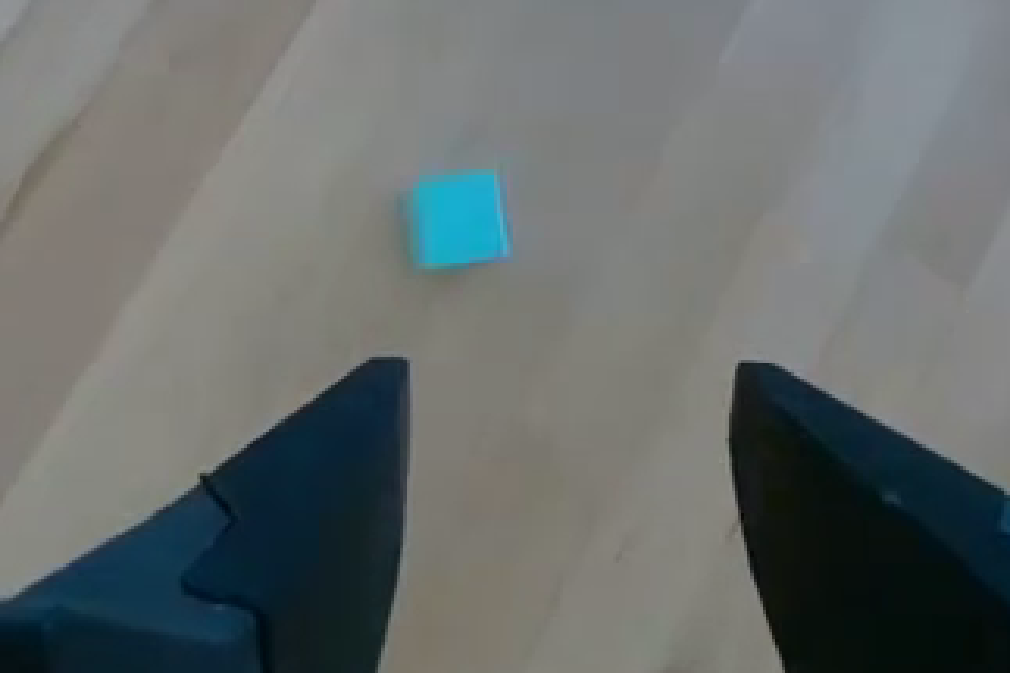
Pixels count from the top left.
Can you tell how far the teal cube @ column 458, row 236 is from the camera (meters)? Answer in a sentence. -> The teal cube @ column 458, row 236 appears at a camera distance of 0.352 m.
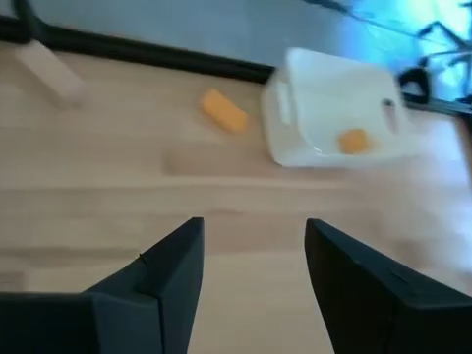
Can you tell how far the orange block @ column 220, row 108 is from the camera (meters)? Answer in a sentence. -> The orange block @ column 220, row 108 appears at a camera distance of 0.423 m.
